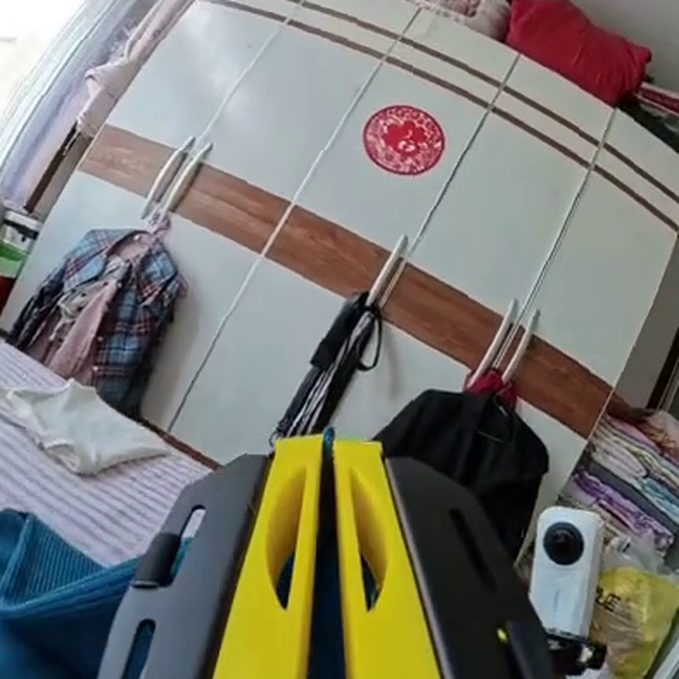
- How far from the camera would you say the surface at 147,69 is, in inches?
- About 105.8 inches
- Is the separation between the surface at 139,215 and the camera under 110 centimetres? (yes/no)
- No
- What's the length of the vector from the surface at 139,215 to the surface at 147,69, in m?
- About 1.017 metres
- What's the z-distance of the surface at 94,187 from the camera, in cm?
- About 255.5 centimetres
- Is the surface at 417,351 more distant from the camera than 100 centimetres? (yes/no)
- Yes
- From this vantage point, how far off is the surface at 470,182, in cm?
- About 258.6 centimetres
